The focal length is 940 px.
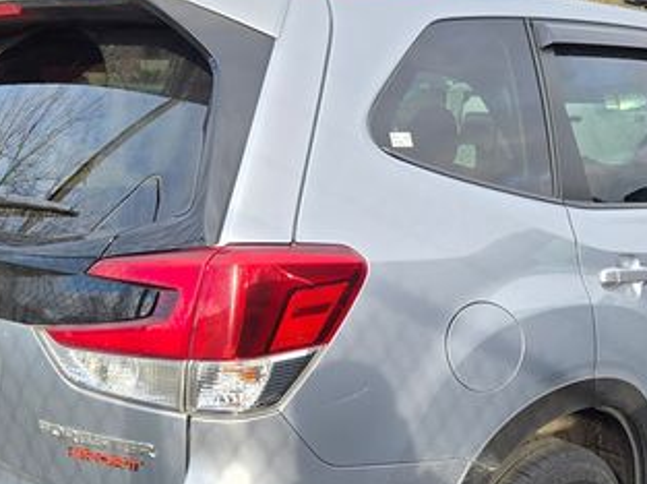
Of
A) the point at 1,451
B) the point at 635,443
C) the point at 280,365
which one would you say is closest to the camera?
the point at 280,365

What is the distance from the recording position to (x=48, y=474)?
73.7 inches

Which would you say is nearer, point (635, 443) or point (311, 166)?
point (311, 166)

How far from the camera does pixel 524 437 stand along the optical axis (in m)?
2.01

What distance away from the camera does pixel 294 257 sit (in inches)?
66.2

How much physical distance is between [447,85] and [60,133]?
2.84ft

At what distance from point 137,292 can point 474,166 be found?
82 cm

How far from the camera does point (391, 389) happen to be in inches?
68.9

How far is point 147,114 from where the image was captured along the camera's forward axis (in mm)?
1981

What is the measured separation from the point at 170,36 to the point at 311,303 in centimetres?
70

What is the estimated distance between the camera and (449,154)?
81.1 inches

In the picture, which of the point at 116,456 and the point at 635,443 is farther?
the point at 635,443

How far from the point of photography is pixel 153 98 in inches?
78.4

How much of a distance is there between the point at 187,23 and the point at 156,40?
6.9 inches

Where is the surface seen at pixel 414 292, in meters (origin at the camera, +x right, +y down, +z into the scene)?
(0.18, 0.10, 1.80)

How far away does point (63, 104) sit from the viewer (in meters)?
2.21

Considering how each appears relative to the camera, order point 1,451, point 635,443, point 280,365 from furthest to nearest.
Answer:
point 635,443 > point 1,451 > point 280,365

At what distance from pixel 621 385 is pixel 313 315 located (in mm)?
988

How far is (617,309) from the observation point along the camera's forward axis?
226 cm

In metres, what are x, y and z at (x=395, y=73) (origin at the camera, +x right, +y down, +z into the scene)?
(0.15, -0.35, 2.00)

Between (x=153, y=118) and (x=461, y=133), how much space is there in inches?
26.3

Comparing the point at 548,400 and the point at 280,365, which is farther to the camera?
the point at 548,400

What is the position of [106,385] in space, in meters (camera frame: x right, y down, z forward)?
(-0.39, 0.26, 1.73)
